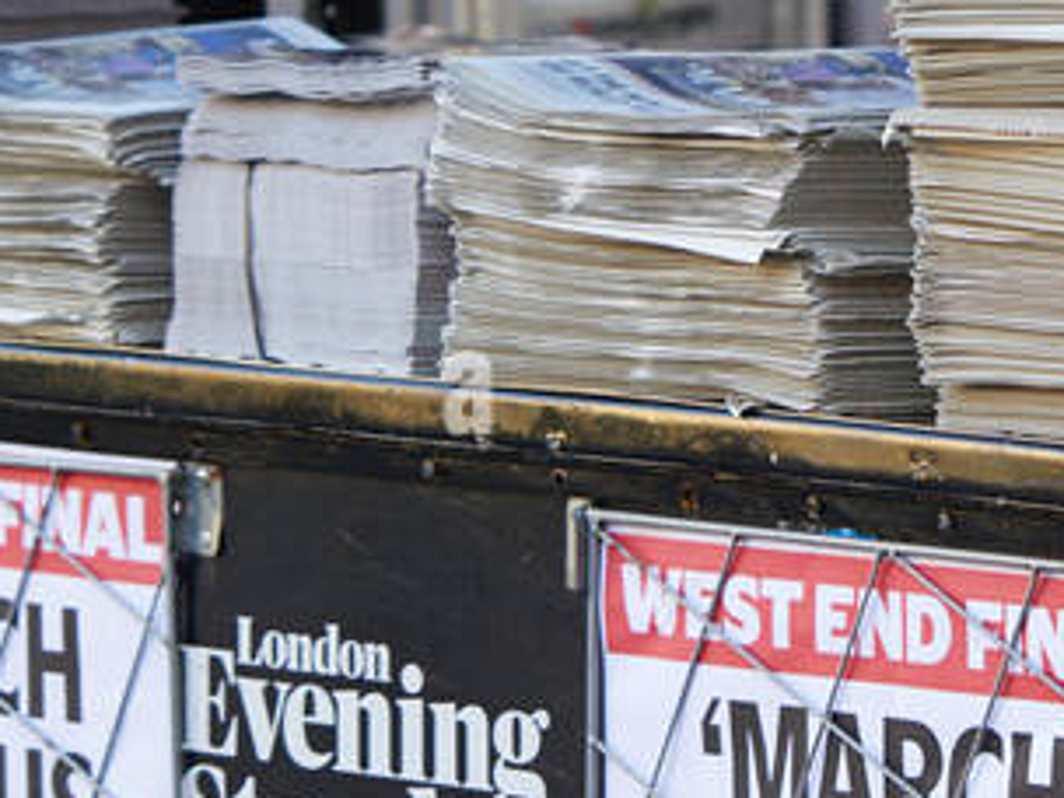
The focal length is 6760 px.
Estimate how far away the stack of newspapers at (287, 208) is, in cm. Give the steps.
Edges: (304, 44), (304, 371)
Actual size: about 25.4 cm
Size in pixels = 371 - 44 = 327 px
Depth = focal length * actual size / size in pixels = 6760 * 25.4 / 327 = 525.1 cm
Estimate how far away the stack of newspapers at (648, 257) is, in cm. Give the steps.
Edges: (432, 196), (910, 196)
Actual size: about 35.1 cm
Size in pixels = 910 - 432 = 478 px
Depth = focal length * actual size / size in pixels = 6760 * 35.1 / 478 = 496.4 cm
